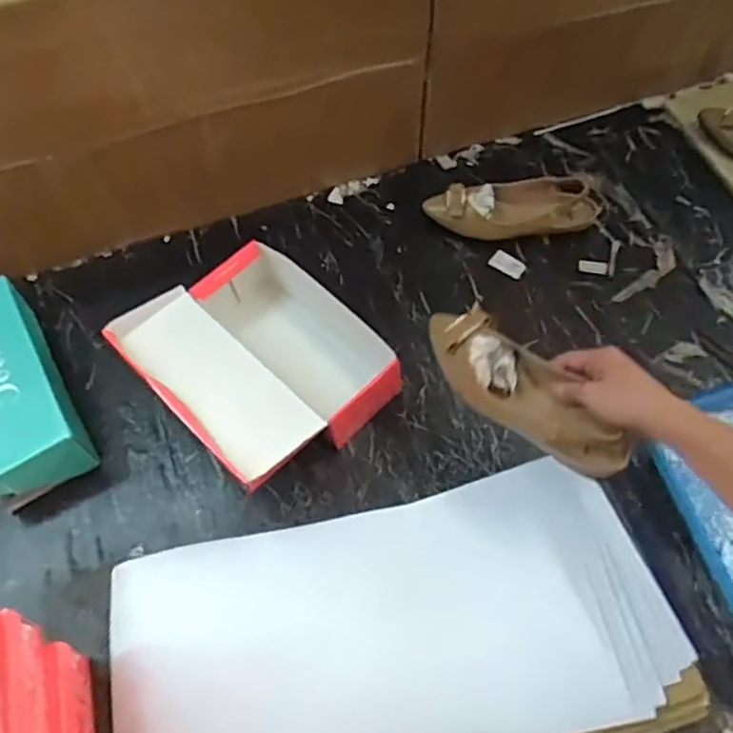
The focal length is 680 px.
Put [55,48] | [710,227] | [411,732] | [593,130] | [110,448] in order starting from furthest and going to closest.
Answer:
[593,130], [710,227], [110,448], [55,48], [411,732]

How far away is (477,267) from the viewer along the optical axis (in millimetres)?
1035

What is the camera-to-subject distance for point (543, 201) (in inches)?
42.34

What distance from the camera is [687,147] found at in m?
1.125

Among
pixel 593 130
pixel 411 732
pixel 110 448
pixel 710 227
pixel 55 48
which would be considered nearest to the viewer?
pixel 411 732

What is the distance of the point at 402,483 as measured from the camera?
88.3 cm

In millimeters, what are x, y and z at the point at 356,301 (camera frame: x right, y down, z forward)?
(-15, -97, 1005)

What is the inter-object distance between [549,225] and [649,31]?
0.362 meters

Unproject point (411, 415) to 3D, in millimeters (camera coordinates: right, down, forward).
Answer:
(64, 69, 956)

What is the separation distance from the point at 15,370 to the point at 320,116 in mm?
597

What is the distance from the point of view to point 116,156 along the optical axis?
997mm

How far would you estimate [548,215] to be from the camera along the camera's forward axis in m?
1.042

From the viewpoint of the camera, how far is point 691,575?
0.811 meters

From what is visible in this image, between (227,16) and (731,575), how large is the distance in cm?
92.5

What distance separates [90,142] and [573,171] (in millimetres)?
777

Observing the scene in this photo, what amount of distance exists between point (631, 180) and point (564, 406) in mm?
603

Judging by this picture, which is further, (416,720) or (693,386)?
(693,386)

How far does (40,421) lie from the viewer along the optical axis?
0.843 m

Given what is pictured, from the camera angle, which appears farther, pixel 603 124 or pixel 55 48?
pixel 603 124

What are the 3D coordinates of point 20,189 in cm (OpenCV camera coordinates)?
(-49.9, -25.5, 97.3)

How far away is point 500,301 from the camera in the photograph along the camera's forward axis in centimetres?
101.2

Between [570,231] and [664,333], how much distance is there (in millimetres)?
217

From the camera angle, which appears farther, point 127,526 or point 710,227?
point 710,227
